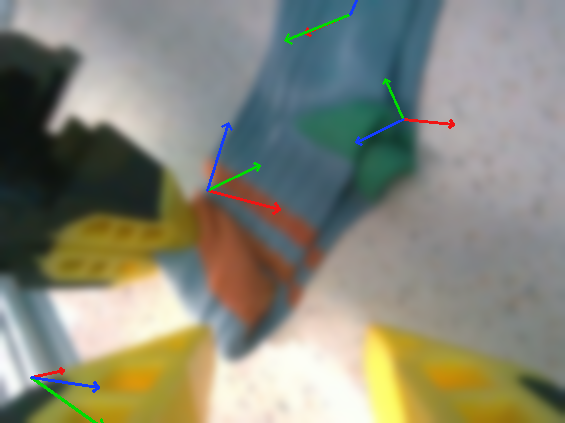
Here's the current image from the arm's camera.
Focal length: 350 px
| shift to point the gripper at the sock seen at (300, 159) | Right: 1 cm, then up: 2 cm. |
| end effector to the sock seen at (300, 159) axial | 9 cm. |
